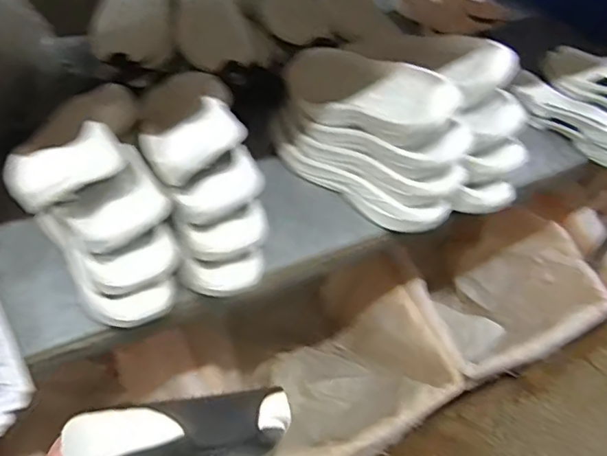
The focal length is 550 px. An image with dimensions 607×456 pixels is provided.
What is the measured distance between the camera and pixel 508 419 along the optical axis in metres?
1.568

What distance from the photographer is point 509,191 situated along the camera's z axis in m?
0.734

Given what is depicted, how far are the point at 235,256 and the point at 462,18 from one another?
0.832 meters

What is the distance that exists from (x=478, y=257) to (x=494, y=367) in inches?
18.32

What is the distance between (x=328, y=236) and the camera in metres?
0.711

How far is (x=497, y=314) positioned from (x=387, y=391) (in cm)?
41.4

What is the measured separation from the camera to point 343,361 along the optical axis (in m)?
1.281

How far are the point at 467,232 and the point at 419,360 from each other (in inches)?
21.33

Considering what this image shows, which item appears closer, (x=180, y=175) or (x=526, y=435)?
(x=180, y=175)

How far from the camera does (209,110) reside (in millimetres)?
539

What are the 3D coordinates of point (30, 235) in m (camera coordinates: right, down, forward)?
(-0.319, 0.008, 0.643)

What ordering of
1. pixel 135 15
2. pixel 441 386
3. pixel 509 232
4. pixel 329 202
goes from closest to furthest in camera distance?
pixel 329 202, pixel 135 15, pixel 441 386, pixel 509 232

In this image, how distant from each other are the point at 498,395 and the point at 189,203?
55.36 inches

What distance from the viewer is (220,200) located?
0.541 meters

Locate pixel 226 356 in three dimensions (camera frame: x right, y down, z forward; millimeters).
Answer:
(-163, 273, 1175)

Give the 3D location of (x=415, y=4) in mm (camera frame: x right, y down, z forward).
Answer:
(229, -456, 1122)

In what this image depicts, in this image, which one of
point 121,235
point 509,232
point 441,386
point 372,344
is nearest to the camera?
point 121,235

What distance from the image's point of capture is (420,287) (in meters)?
1.173

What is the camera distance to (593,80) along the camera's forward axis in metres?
1.020

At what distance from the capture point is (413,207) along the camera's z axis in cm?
68.8

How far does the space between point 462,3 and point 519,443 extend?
1.143 meters

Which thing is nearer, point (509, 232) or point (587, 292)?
point (587, 292)

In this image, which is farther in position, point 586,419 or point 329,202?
point 586,419
